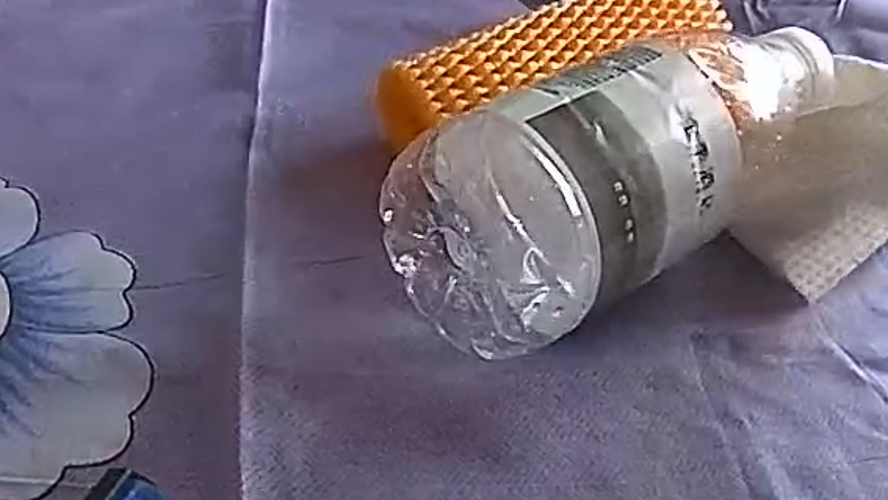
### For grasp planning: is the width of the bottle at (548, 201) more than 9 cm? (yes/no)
no

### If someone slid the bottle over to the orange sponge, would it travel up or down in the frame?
up

